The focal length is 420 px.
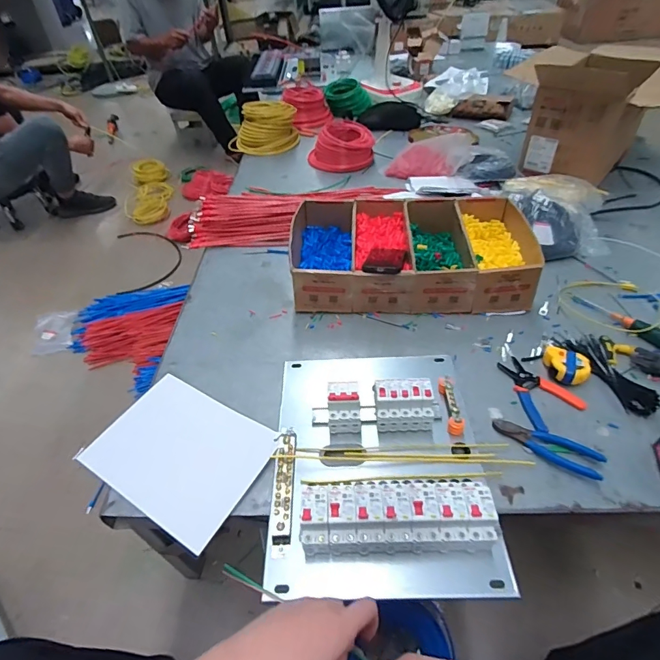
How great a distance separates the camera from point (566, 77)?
1213mm

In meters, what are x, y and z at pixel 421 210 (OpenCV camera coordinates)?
(0.239, -0.313, 1.088)

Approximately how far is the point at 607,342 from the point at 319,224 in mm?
729

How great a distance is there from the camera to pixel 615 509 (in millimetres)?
624

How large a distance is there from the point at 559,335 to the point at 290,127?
1372 millimetres

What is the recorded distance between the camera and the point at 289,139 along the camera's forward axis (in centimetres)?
174.5

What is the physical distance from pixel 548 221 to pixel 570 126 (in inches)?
17.08

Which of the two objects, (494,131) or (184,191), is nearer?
(494,131)

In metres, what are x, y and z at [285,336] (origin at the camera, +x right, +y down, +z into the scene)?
(-0.099, 0.014, 0.920)

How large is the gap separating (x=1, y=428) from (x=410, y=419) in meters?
1.549

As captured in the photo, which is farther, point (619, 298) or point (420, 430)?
point (619, 298)

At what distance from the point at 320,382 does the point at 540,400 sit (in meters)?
0.406

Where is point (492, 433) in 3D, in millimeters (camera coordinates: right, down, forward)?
(278, 177, 715)

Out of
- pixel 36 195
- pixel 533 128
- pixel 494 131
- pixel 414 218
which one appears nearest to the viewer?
pixel 414 218

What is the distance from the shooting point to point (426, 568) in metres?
0.593

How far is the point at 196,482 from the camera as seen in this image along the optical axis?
0.671 metres

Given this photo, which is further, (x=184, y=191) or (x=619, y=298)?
(x=184, y=191)

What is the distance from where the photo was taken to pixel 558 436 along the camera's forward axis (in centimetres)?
69.1

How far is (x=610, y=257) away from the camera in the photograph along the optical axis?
1089 millimetres

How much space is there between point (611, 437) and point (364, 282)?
529 millimetres

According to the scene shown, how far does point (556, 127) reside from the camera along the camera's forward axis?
131.1 centimetres

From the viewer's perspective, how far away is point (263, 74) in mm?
2437

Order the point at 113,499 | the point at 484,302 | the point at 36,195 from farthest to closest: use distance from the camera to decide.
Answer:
the point at 36,195 → the point at 484,302 → the point at 113,499
